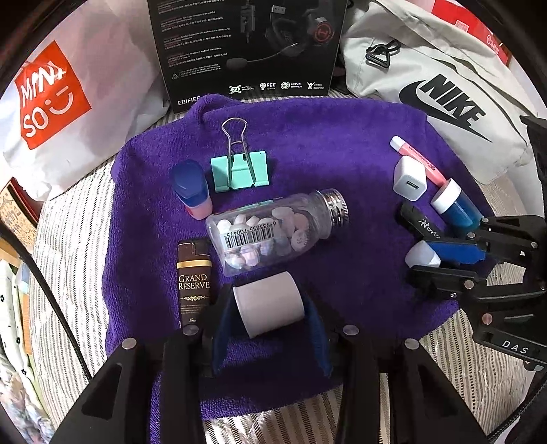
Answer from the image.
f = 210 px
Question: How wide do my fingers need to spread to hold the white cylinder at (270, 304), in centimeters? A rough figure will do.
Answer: It's about 3 cm across.

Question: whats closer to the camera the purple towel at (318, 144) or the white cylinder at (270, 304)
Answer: The white cylinder is closer.

